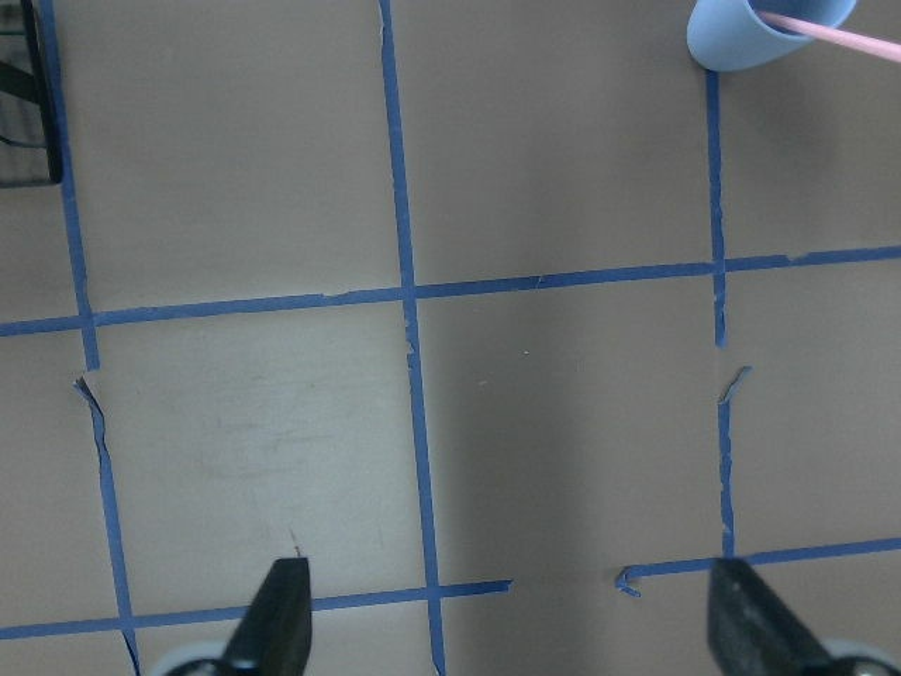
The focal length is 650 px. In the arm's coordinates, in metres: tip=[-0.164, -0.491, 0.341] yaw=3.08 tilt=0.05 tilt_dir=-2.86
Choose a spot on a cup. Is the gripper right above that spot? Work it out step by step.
Cup: pixel (753, 31)
Spot straight below the gripper: (450, 374)
Error right in the picture: about 0.186 m
Error up in the picture: about 0.222 m
Picture right, in the arm's axes = (cos(yaw), sin(yaw)) = (cos(3.08), sin(3.08)) = (-0.998, 0.062)
Picture up, in the arm's axes = (-sin(yaw), cos(yaw)) = (-0.062, -0.998)
Move = error right * picture right + error up * picture up = 0.186 * (-0.998, 0.062) + 0.222 * (-0.062, -0.998) = (-0.199, -0.210) m
Goal = tip + move = (-0.164, -0.491) + (-0.199, -0.210) = (-0.363, -0.701) m
Distance to move = sqrt((-0.199)^2 + (-0.210)^2) = 0.289 m
Lined up (within 0.02 m)? 0.289 >= 0.02, so no
